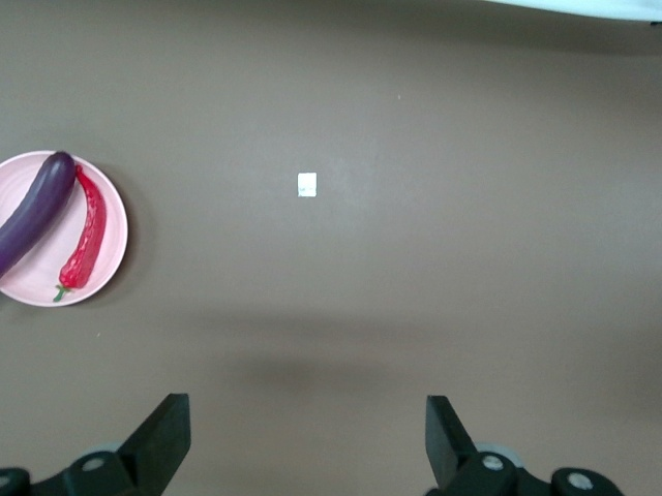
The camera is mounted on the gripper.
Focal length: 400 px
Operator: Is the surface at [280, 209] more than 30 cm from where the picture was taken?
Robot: yes
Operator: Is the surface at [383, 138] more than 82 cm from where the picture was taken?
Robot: no
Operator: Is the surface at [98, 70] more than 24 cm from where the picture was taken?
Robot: yes
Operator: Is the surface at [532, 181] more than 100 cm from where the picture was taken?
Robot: no
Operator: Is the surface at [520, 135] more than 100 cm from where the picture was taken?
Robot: no
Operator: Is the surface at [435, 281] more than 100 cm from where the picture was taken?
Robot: no
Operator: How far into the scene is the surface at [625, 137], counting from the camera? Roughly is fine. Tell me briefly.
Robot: I'd estimate 55 cm.
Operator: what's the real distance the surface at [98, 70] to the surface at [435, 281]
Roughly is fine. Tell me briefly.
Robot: 53 cm or so.
